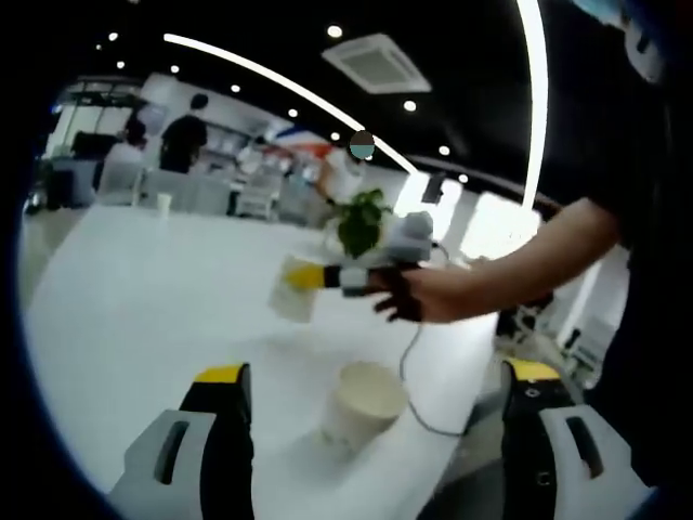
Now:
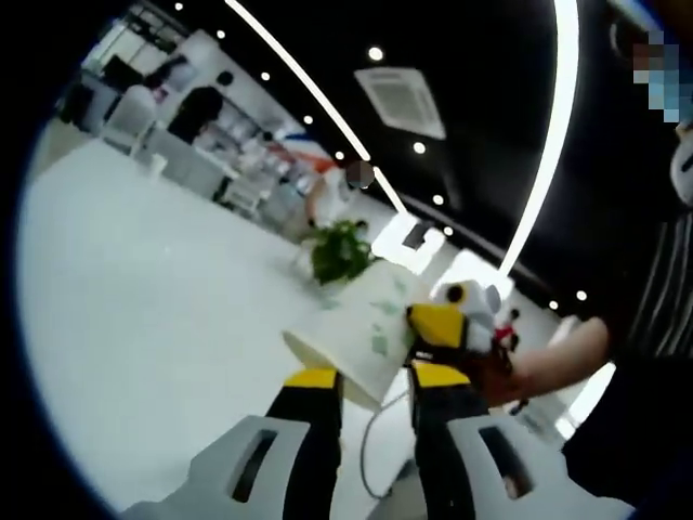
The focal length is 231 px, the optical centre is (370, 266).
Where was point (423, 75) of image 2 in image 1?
[389, 36]
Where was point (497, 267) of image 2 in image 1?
[520, 202]
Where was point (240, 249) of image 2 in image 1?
[269, 248]
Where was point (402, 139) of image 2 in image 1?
[390, 103]
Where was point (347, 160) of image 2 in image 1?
[343, 139]
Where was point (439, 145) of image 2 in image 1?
[428, 98]
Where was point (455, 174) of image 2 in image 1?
[453, 122]
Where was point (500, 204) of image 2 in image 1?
[506, 140]
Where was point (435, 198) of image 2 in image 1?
[441, 150]
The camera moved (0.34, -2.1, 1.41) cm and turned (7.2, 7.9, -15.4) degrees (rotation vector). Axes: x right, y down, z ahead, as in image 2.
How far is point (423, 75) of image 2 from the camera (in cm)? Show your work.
In image 1: (389, 36)
Lens distortion: too large to triangulate
Estimated depth ≈ 145.3 cm
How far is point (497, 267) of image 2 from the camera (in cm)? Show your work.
In image 1: (520, 202)
Lens distortion: too large to triangulate
Estimated depth ≈ 480.5 cm
